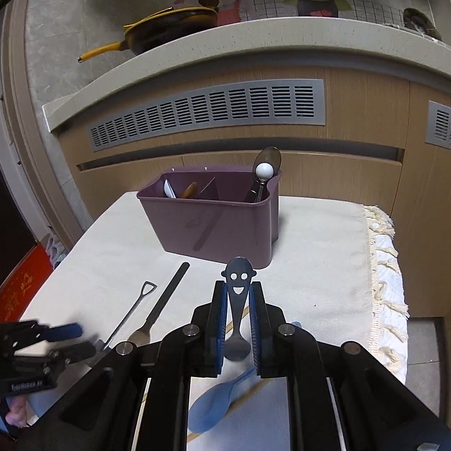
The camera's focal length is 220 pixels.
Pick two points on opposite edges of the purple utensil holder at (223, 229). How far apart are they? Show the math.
True span: about 13.6 cm
Edge pixels: (205, 259), (209, 166)
Apparent span = sqrt((209 - 205)^2 + (259 - 166)^2) = 93 px
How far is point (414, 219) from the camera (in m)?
0.342
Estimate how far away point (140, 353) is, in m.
0.066
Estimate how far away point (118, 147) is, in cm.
46.7
